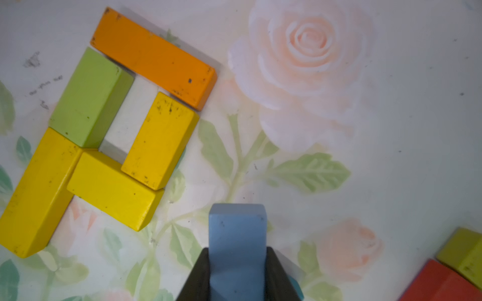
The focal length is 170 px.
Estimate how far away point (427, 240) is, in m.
0.130
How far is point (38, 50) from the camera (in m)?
0.131
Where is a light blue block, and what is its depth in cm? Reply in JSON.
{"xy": [235, 218], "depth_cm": 7.6}
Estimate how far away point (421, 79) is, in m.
0.126
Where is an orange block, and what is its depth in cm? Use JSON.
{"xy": [126, 42], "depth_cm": 11.7}
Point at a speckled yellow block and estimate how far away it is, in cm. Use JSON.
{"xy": [41, 199], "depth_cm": 12.1}
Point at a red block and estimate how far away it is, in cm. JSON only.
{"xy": [429, 286], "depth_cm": 12.0}
